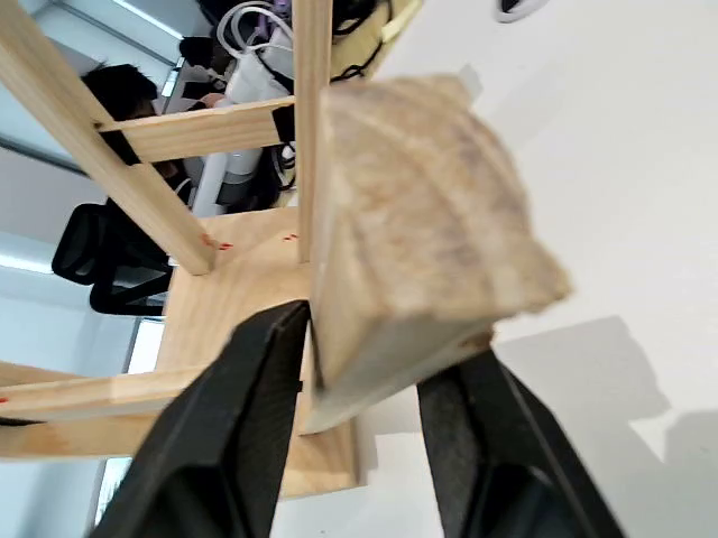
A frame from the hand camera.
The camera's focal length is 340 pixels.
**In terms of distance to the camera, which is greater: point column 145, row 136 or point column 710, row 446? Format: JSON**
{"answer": "point column 145, row 136"}

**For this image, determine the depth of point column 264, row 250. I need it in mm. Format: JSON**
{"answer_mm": 253}

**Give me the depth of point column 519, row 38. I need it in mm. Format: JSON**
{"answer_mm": 210}

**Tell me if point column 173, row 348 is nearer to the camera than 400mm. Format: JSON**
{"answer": true}

